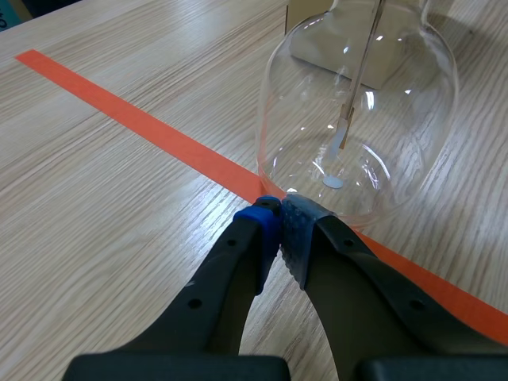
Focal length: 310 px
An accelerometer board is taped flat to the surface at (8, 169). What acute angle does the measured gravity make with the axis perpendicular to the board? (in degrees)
0

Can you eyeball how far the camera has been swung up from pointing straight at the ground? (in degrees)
38

